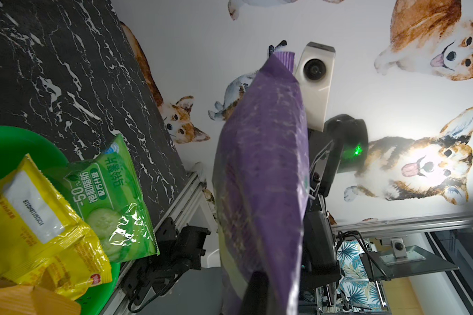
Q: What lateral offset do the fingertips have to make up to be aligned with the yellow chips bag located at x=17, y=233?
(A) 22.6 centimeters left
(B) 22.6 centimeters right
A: A
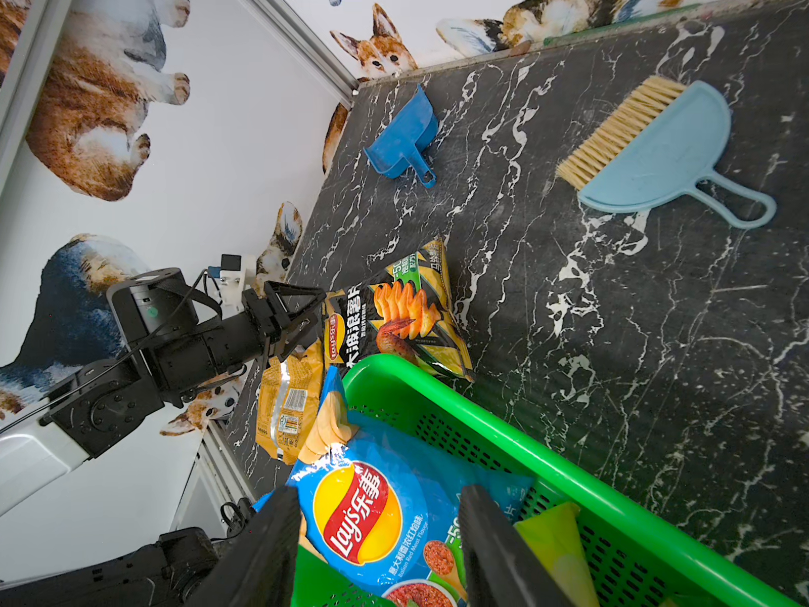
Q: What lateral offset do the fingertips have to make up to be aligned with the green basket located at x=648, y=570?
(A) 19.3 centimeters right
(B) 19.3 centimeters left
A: A
